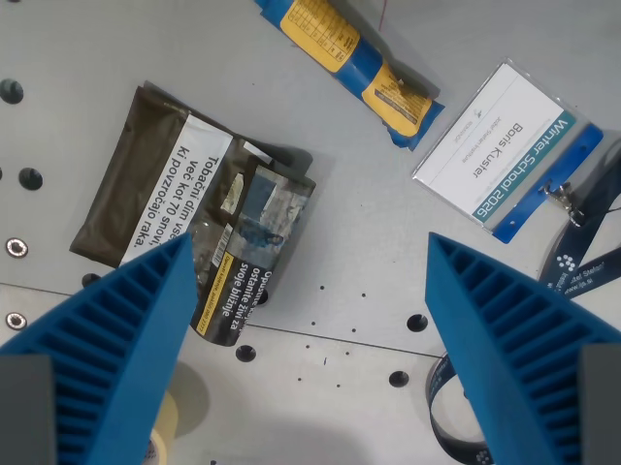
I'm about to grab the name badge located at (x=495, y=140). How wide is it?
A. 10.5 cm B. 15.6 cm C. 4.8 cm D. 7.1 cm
A
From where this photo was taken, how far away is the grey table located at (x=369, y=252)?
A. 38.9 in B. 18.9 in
B
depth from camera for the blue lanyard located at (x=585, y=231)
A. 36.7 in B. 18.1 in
B
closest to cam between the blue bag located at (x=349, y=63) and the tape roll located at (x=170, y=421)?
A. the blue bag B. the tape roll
A
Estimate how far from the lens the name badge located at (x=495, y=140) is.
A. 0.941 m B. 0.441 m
B
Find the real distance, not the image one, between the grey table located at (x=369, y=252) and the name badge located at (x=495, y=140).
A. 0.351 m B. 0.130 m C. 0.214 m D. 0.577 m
B
